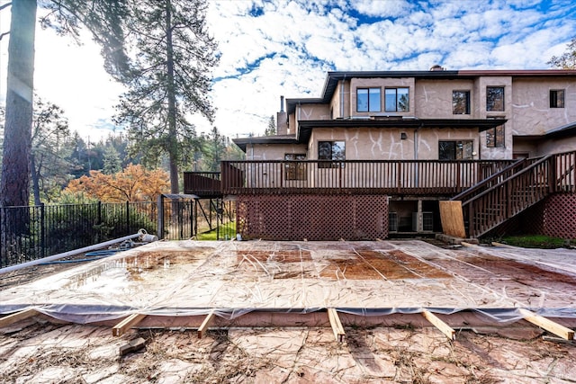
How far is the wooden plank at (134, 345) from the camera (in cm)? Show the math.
Opposite edges: (118, 352), (145, 341)
True size ≈ 32.7 cm
Apparent size = √((145 − 118)² + (352 − 341)²) = 29 px
Focal length ≈ 240 px
Distance from the camera = focal length × true size ÷ apparent size = 240 × 32.7 ÷ 29 = 270.6 cm
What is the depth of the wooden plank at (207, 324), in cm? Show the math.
Opposite edges: (213, 311), (198, 337)
True size ≈ 35.2 cm
Apparent size = √((213 − 198)² + (337 − 311)²) = 30 px
Distance from the camera = focal length × true size ÷ apparent size = 240 × 35.2 ÷ 30 = 281.6 cm
